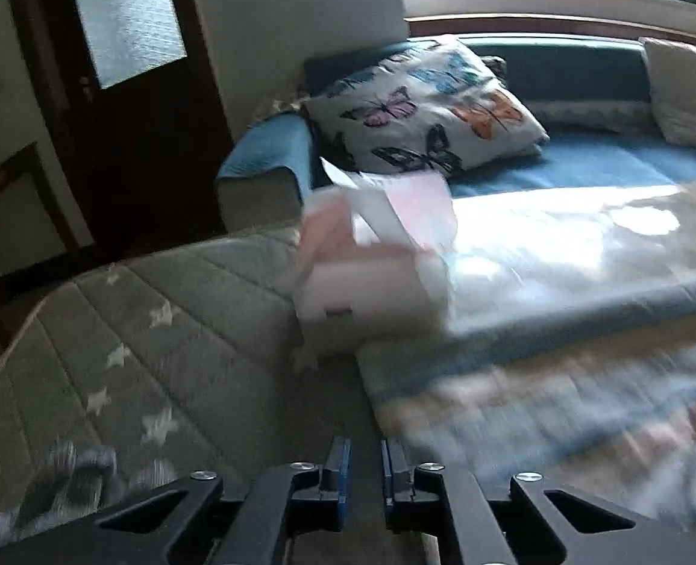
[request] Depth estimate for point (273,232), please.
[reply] 0.42 m
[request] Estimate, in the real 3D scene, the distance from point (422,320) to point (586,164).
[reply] 1.32 m
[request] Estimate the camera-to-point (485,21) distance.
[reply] 1.76 m
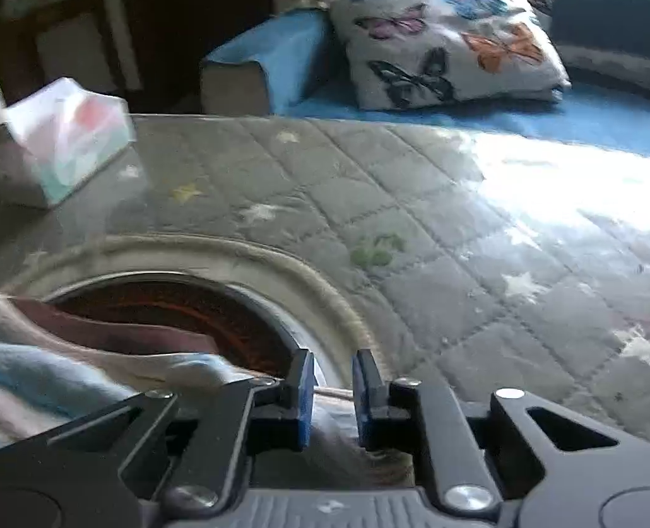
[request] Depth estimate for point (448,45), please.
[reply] 1.18 m
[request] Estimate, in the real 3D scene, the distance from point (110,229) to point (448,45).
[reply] 1.16 m
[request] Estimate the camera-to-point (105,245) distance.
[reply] 0.31 m
